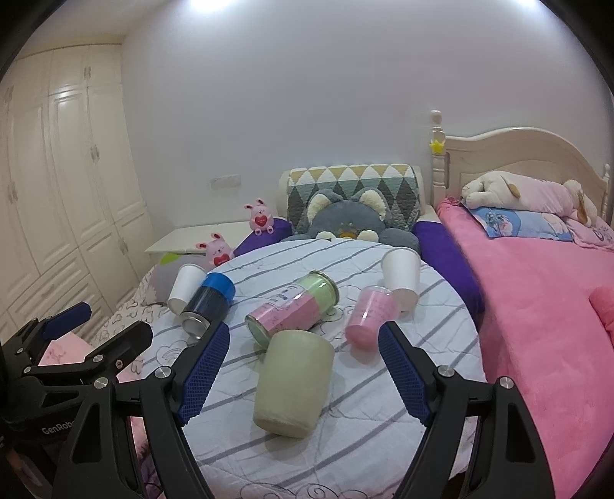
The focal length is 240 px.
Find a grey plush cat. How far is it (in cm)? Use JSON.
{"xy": [363, 215], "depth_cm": 99.3}
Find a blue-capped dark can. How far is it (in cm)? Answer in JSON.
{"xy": [210, 304], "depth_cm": 35.3}
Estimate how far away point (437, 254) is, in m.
0.728
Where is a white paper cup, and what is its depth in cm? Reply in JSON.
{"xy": [401, 262], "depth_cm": 35.5}
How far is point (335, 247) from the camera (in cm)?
56.1
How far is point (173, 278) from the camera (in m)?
1.171
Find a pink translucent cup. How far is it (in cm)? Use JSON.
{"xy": [376, 307], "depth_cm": 28.6}
